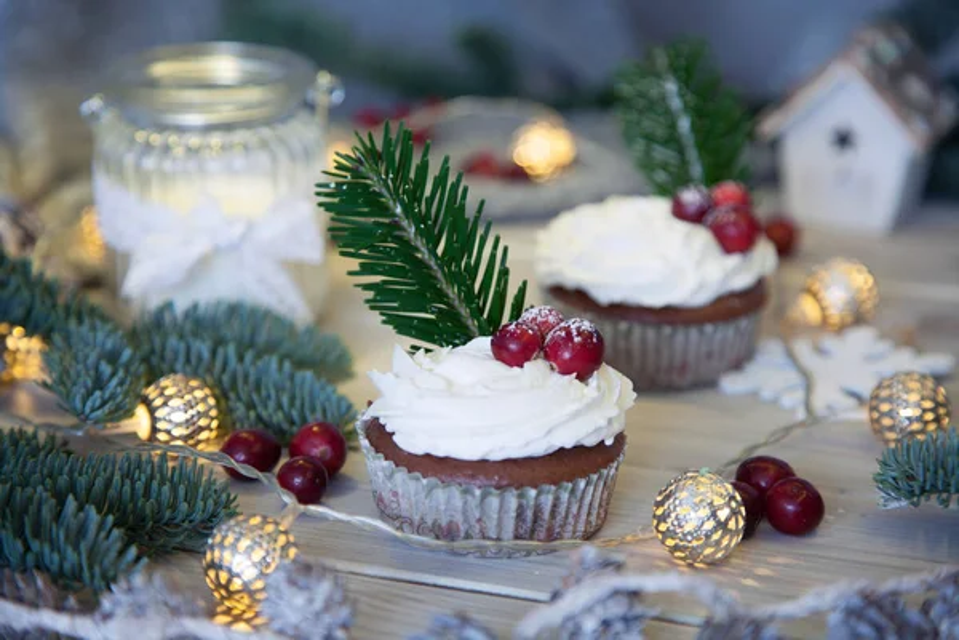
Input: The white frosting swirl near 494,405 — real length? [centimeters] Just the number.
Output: 6.7
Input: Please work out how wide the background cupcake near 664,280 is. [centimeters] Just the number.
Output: 7.3
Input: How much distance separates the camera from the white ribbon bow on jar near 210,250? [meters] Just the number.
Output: 0.588
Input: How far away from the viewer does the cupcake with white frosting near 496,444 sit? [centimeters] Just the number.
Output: 47.5
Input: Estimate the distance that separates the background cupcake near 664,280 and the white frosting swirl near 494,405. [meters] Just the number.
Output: 0.115
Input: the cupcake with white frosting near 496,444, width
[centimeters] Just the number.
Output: 6.9
